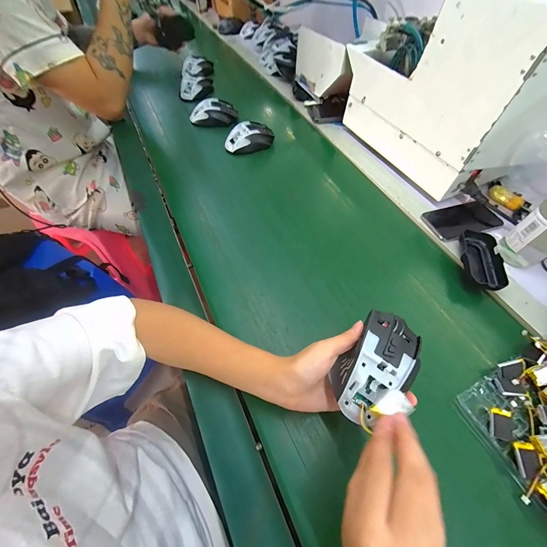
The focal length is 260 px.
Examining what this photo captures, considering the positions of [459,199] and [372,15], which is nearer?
[459,199]

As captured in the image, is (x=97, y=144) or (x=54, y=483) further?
(x=97, y=144)

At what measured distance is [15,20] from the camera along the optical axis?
0.462m

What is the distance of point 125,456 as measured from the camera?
1.233ft

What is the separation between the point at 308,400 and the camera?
0.269 m

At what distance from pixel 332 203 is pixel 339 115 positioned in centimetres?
24.0

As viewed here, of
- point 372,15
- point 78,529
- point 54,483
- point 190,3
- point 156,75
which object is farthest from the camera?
point 190,3

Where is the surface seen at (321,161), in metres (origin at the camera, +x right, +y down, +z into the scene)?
(0.136, -0.320, 0.751)

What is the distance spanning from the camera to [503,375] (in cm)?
33.0

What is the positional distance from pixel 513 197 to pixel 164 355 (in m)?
0.675

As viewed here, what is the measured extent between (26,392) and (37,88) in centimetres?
69.9

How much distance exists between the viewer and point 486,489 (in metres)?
0.289

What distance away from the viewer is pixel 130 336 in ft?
0.954

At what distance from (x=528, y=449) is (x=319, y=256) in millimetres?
701

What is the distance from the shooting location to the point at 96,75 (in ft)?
1.868

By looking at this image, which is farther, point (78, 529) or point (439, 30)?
point (439, 30)

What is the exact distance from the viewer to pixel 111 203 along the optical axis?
0.777 m

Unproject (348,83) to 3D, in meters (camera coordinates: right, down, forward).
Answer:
(0.176, -0.450, 0.621)

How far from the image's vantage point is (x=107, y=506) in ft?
0.957

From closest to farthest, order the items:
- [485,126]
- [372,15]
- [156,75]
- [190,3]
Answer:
[485,126] → [372,15] → [156,75] → [190,3]

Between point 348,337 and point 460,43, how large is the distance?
46.8cm

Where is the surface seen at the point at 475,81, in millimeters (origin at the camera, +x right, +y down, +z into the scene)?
(298, -283, 388)

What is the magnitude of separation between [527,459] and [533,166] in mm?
502
